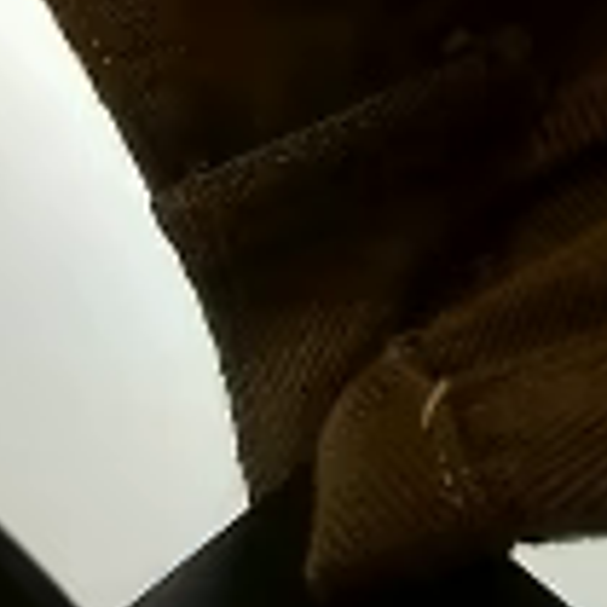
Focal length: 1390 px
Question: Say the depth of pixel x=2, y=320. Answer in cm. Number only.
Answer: 32.8

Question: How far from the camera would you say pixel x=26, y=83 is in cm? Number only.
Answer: 30.2

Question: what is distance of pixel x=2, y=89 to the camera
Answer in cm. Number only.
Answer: 30.4

